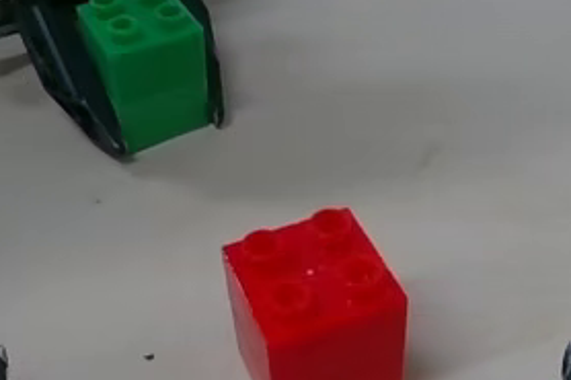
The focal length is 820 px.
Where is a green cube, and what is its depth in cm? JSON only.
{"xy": [144, 38], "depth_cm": 24.0}
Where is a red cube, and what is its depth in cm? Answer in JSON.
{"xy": [317, 302], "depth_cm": 16.1}
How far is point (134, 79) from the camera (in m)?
0.24
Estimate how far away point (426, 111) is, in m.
0.26
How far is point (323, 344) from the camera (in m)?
0.16
